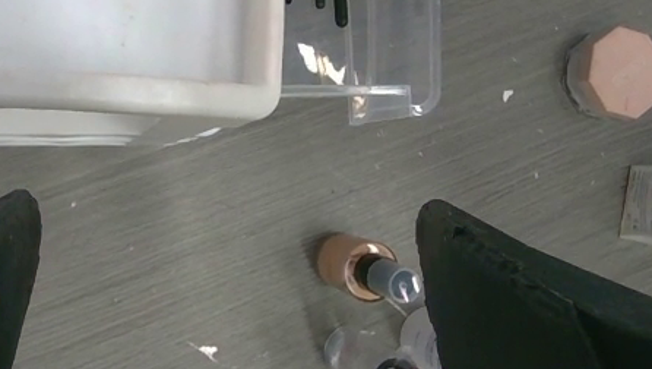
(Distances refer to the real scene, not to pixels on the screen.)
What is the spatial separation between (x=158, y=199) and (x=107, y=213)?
0.033 meters

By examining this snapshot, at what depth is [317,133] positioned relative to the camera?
1.423 ft

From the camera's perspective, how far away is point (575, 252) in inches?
19.95

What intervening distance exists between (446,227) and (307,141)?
0.303m

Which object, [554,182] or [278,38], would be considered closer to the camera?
[278,38]

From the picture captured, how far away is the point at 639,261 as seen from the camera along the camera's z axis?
0.527 metres

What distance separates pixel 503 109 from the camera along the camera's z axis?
0.483 m

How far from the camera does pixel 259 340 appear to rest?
423 mm

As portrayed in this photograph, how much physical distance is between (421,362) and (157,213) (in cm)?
21.0

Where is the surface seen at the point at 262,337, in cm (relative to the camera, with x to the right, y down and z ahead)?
(-4.3, 10.0, 42.4)

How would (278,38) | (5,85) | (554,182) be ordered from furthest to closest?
(554,182)
(278,38)
(5,85)

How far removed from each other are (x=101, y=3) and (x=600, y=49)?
0.392 metres

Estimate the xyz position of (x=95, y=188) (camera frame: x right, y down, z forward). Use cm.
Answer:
(-14.5, 0.3, 38.3)

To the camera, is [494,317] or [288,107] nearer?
[494,317]

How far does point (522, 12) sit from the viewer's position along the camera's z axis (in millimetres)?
488

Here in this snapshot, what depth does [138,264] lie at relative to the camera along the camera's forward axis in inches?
15.52

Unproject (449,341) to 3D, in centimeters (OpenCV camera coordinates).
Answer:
(2.4, 3.1, 13.2)

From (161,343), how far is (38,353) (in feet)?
0.248

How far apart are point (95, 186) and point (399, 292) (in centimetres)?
19.3

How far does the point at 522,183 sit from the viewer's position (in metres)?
0.490

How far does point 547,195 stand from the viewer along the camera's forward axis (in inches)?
19.58

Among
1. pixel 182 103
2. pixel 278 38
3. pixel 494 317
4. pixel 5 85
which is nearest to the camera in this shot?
pixel 494 317

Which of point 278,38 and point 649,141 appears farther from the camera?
point 649,141
